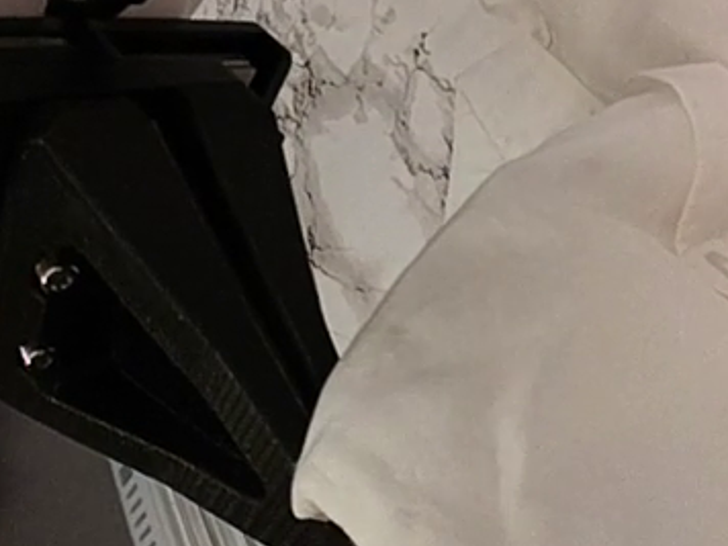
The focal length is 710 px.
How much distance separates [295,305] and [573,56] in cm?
20.2

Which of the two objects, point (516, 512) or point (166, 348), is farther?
point (166, 348)

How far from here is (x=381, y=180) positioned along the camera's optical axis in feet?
1.138

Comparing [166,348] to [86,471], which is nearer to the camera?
[166,348]

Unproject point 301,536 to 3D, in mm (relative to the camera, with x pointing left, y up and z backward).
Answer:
(10, -41, -105)

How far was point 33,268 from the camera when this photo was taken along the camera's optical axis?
108mm

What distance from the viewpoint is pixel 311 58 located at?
1.351 ft

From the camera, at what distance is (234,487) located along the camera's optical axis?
0.110 m

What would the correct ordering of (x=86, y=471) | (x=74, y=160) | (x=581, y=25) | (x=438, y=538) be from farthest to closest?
(x=86, y=471)
(x=581, y=25)
(x=74, y=160)
(x=438, y=538)

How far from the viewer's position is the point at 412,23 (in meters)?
0.357

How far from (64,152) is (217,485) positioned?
0.058m

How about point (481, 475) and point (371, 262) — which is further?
point (371, 262)

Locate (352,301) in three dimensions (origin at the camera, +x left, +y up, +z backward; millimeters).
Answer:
(5, -14, -343)

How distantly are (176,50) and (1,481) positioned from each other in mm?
650

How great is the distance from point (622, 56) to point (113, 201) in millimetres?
203

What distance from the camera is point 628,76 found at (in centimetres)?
23.5

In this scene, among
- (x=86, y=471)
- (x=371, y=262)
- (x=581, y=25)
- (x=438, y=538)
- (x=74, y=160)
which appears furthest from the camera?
(x=86, y=471)

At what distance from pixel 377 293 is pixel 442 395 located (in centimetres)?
24.4

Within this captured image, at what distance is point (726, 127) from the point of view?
16.0cm

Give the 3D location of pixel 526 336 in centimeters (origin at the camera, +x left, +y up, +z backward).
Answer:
(-2.2, -0.9, -9.5)

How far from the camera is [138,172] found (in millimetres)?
103

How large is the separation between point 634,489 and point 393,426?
3.2 cm

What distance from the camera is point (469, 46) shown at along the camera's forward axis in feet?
1.069
